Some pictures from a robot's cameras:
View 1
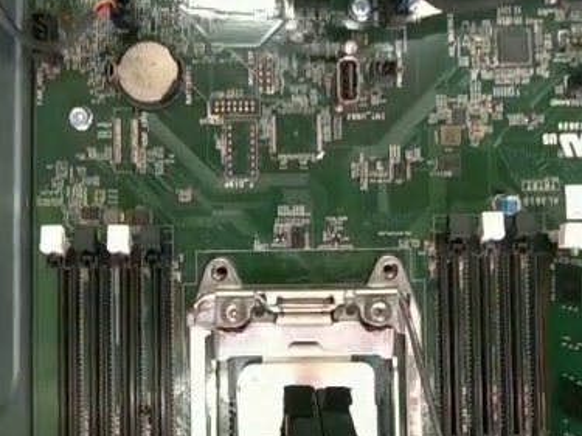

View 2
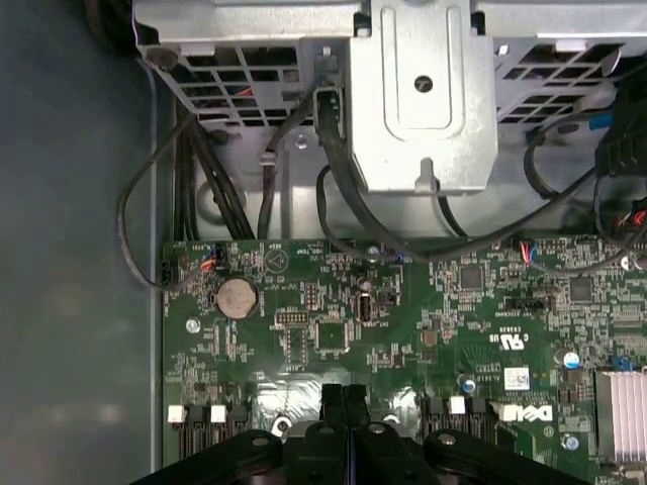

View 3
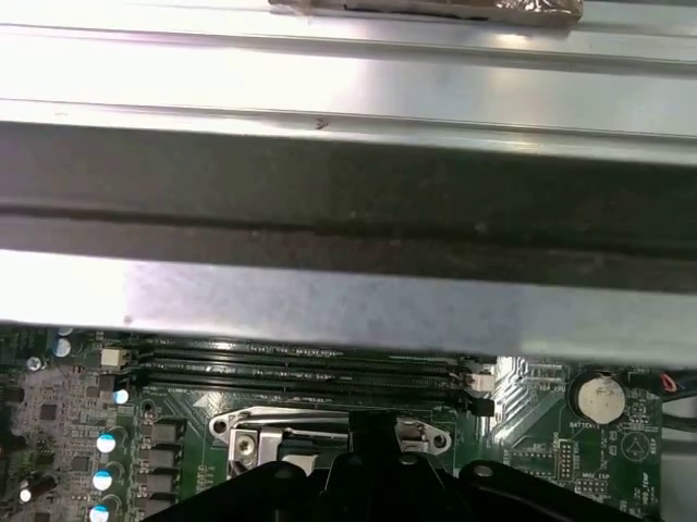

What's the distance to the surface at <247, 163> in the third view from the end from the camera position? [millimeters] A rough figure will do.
Around 205 mm
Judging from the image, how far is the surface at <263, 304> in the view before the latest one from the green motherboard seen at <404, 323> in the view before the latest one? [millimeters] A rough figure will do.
Around 74 mm
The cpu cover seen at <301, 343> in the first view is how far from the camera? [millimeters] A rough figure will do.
Around 199 mm
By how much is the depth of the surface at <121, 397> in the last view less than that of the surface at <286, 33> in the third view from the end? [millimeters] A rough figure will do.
27 mm
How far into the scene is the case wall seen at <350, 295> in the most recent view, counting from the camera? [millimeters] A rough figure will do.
Around 39 mm
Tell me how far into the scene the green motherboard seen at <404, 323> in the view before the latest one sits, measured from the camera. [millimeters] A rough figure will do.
Around 209 mm
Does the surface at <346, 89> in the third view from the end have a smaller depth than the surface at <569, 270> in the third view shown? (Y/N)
N
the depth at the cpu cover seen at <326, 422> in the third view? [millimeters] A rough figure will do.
Around 182 mm
